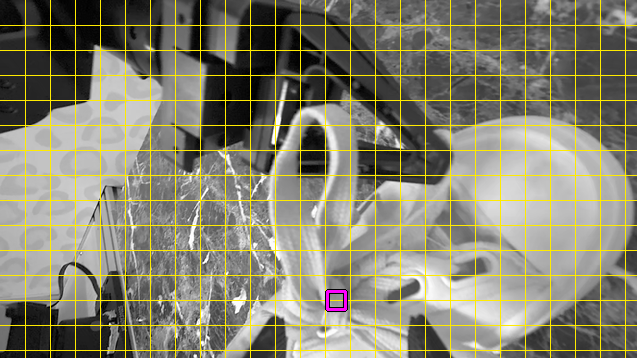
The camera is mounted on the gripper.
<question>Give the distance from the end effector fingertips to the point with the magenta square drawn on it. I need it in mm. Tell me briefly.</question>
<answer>32 millimeters in a straight line.</answer>
